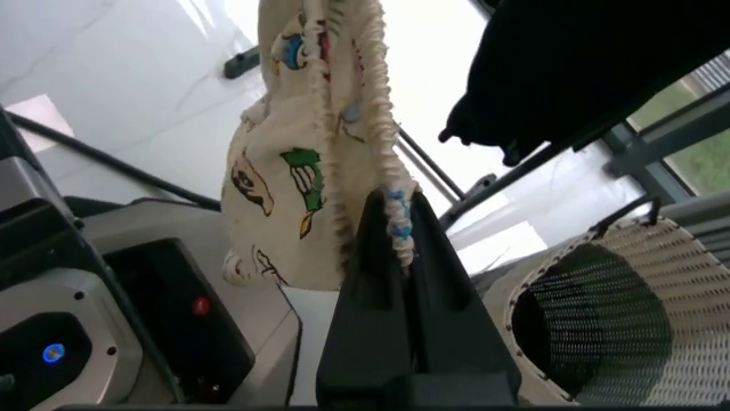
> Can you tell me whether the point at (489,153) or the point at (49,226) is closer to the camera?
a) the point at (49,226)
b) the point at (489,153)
a
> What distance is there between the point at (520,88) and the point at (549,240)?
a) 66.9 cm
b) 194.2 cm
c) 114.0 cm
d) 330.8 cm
a
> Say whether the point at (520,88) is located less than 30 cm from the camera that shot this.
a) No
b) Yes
a
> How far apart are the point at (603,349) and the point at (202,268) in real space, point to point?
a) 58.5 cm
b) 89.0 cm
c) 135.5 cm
b
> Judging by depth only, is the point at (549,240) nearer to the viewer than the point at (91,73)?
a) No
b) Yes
a
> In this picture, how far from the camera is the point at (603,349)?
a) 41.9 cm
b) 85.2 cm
b
